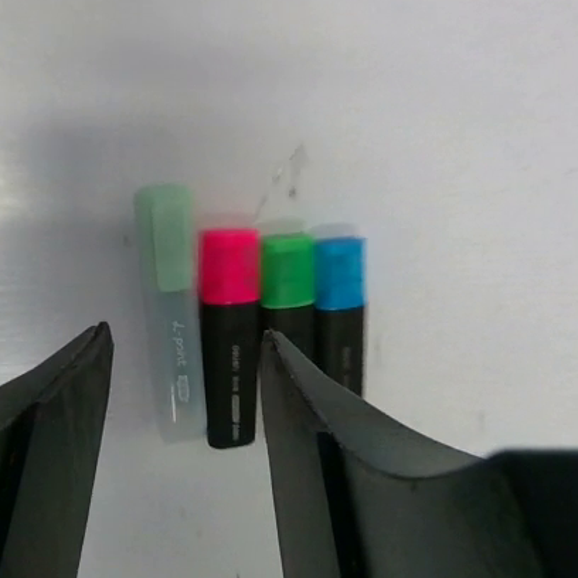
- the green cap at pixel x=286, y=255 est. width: 2.5cm
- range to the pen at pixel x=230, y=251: 24.3cm
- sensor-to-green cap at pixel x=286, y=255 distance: 25.1cm
